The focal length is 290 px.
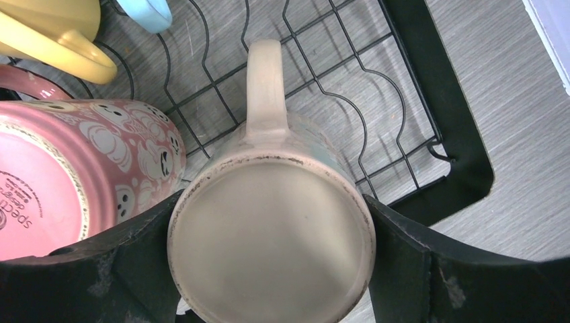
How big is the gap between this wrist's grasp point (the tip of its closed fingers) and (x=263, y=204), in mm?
54

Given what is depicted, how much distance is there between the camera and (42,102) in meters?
0.130

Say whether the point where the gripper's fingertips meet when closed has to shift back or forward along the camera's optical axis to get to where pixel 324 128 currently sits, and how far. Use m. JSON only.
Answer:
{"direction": "forward", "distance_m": 0.106}

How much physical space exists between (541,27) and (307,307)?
1.018 ft

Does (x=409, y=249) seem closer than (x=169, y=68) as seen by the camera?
Yes

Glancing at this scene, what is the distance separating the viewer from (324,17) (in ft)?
0.770

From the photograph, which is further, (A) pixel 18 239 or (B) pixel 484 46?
(B) pixel 484 46

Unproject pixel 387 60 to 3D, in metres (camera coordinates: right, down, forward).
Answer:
(0.089, -0.087, 0.242)

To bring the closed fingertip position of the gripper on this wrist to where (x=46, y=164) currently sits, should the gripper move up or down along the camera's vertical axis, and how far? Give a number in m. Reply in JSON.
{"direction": "up", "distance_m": 0.018}

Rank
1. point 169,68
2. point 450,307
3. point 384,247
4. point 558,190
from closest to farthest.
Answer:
point 450,307 < point 384,247 < point 169,68 < point 558,190

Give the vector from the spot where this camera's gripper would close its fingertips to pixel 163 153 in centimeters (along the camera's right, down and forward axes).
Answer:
(-7.3, -2.5, 3.8)

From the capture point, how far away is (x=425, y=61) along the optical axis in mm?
202

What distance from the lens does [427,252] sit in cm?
7.9

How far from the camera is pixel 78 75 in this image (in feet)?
0.571

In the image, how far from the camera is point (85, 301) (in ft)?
0.215

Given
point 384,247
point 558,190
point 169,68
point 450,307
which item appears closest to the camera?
point 450,307

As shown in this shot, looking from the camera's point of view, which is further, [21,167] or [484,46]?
[484,46]

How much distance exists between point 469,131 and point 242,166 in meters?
0.178

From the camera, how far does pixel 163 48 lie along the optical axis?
239 millimetres

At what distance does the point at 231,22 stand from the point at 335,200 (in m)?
0.198

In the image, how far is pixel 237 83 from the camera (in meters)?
0.245

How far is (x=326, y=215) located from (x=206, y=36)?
18.1 cm

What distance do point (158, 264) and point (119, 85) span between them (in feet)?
0.648

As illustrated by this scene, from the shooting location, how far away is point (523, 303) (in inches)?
2.05

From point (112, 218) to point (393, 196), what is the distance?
0.745ft

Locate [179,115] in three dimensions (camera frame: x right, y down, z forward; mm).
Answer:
(-88, -43, 249)

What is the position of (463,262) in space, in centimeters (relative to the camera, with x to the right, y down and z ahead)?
(4.1, 2.2, 6.4)
